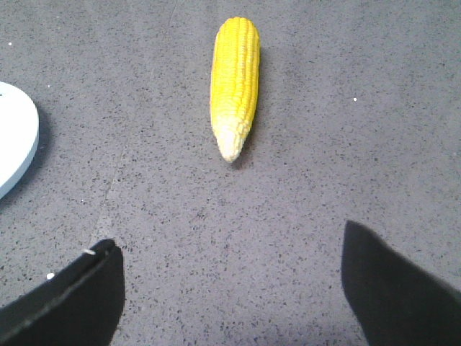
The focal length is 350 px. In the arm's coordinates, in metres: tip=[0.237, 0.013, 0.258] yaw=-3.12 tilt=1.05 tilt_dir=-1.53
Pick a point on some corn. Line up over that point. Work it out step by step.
Corn: at (235, 59)
Spot straight below the gripper: below the picture
Offset right in the picture ~ -0.001 m
Offset up in the picture ~ 0.253 m
Picture right, in the arm's axes = (cos(yaw), sin(yaw)) = (cos(-3.12), sin(-3.12)) = (-1.000, -0.022)
Picture up, in the arm's axes = (-sin(yaw), cos(yaw)) = (0.022, -1.000)
Move = offset right * picture right + offset up * picture up = -0.001 * (-1.000, -0.022) + 0.253 * (0.022, -1.000) = (0.007, -0.253) m
New position = tip + move = (0.237, 0.013) + (0.007, -0.253) = (0.244, -0.240) m
Length of the move = sqrt(0.007**2 + (-0.253)**2) = 0.253 m
Lined up before moving (within 0.02 m)? 0.253 >= 0.02, so no
